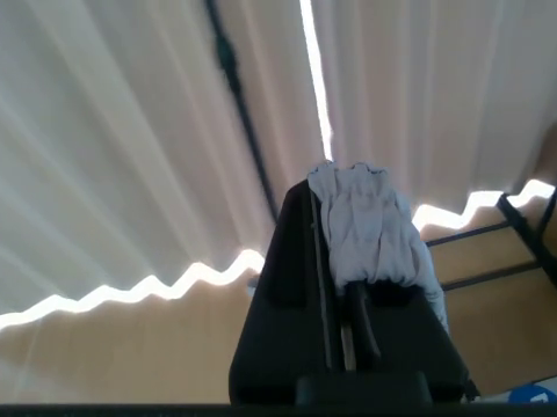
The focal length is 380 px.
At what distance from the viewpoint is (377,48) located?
83.6 centimetres

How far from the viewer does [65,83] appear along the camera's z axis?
31.77 inches

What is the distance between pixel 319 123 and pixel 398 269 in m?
0.897

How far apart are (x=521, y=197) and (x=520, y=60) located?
0.543 meters

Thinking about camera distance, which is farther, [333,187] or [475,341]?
[475,341]

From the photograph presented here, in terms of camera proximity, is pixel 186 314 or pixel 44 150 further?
pixel 186 314

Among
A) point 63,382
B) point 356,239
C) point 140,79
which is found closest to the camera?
point 356,239

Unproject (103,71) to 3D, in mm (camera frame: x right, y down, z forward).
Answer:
(-347, -274, 772)

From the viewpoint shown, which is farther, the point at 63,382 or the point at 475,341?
the point at 63,382

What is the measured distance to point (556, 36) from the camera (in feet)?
2.832

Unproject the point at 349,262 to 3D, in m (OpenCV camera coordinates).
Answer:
(0.015, 0.012, 0.083)

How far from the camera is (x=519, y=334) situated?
100.9cm

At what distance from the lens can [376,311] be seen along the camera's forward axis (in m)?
0.079

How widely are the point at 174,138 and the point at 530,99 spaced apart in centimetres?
92.9

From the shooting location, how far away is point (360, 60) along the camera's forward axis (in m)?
0.862

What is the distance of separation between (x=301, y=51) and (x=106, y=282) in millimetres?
999

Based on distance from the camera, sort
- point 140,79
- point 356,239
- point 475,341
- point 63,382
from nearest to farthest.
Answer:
point 356,239 < point 140,79 < point 475,341 < point 63,382

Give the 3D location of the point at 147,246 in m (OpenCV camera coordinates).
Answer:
(-0.402, 0.115, 1.194)

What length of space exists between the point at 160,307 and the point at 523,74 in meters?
1.285

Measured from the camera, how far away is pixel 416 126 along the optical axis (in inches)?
39.15

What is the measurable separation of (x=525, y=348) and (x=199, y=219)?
963mm

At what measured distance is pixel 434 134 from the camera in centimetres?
103.8

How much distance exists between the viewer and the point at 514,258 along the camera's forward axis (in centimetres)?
114.8
